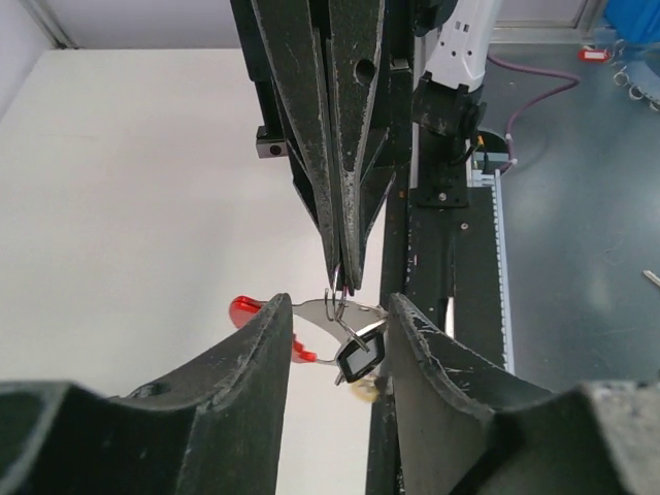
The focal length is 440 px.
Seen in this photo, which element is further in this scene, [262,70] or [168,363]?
[168,363]

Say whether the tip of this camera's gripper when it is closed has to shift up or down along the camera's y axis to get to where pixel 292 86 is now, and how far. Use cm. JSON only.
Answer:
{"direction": "up", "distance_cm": 7.8}

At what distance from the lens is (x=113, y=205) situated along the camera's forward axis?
2.277 ft

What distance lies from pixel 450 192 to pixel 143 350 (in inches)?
18.31

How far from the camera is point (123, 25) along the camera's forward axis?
89.1 cm

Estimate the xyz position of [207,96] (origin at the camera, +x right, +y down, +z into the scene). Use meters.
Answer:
(-0.215, -0.267, 0.788)

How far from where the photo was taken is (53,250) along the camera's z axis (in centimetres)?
66.7

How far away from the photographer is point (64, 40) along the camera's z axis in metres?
0.93

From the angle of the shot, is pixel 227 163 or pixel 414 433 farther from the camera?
pixel 227 163

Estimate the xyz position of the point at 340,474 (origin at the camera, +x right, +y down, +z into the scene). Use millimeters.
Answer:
(12, 251, 485)

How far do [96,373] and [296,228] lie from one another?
1.051 ft

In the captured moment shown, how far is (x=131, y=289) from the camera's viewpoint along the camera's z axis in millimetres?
621

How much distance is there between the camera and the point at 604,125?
66.3 centimetres

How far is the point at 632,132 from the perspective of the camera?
650 millimetres

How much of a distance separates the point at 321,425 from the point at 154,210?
15.92 inches

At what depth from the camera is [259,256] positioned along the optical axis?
0.62 m

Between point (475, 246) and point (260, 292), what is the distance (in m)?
0.30

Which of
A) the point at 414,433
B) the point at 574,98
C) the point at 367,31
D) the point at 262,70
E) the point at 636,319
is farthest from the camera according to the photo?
the point at 574,98

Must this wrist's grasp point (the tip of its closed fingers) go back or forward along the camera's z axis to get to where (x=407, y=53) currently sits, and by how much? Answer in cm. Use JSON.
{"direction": "forward", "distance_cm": 4.1}

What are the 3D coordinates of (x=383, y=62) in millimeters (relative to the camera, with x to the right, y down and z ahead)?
(21, -74, 176)

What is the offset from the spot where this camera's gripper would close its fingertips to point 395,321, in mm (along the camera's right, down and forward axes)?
(15, 2, -26)

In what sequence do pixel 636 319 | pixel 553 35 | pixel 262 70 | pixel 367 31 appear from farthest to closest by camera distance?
pixel 553 35
pixel 636 319
pixel 262 70
pixel 367 31

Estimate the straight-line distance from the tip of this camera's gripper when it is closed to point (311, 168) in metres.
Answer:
0.05

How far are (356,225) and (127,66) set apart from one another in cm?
85.7

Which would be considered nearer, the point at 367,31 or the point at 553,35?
the point at 367,31

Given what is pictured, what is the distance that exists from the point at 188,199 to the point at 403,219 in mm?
328

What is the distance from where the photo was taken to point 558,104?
0.69m
